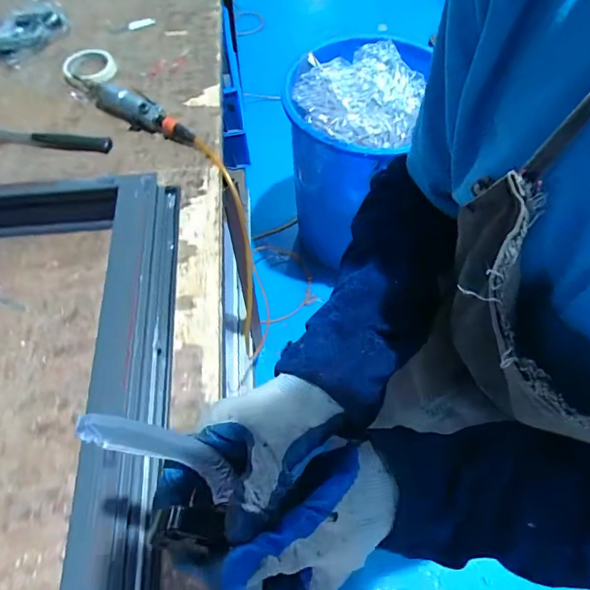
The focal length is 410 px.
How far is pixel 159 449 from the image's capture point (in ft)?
0.84

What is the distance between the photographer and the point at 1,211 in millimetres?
576

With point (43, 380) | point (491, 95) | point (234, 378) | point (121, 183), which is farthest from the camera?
point (234, 378)

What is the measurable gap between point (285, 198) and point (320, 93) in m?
0.69

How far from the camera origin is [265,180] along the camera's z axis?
5.452 ft

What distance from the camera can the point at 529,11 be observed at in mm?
188

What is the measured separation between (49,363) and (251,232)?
1.10 meters

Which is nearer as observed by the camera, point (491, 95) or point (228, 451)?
point (491, 95)

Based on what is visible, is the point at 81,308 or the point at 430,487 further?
the point at 81,308

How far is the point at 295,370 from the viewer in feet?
0.90

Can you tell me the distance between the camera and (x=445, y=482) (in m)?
0.27

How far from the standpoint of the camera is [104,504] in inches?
15.21

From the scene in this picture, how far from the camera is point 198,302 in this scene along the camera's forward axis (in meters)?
0.57

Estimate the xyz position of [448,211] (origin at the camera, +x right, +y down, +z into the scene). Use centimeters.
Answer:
(13.1, -7.2, 35.1)

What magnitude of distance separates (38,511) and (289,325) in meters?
1.03

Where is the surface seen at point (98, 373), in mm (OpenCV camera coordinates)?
(-251, 100, 524)

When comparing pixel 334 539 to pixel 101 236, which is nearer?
pixel 334 539

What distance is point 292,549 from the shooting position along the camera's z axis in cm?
22.6

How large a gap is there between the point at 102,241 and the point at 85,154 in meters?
0.18

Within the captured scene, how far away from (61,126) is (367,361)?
0.67m

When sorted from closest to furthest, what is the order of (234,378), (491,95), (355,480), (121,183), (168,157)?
1. (491,95)
2. (355,480)
3. (121,183)
4. (168,157)
5. (234,378)

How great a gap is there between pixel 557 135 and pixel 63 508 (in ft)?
1.78

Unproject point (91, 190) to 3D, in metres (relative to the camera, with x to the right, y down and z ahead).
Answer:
(-0.280, -0.143, 0.565)
